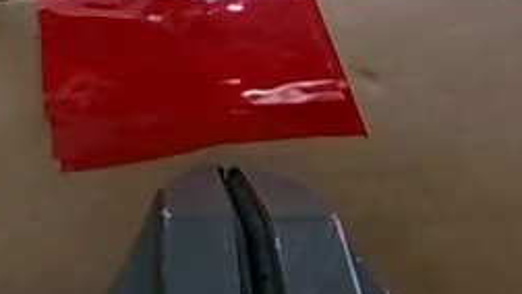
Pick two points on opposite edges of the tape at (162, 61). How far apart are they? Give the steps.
Physical size ≈ 5.1 cm
Edge pixels: (42, 77), (332, 40)
Size in the image = sqrt((332 - 42)^2 + (77 - 40)^2) = 292 px
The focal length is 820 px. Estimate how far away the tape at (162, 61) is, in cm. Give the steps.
Distance = focal length * physical size / size in the image = 820 * 5.1 / 292 = 14.3 cm
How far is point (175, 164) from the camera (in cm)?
12.2
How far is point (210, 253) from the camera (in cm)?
7.0
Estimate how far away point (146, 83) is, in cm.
13.5
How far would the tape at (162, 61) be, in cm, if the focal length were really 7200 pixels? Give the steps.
Distance = focal length * physical size / size in the image = 7200 * 5.1 / 292 = 125.8 cm
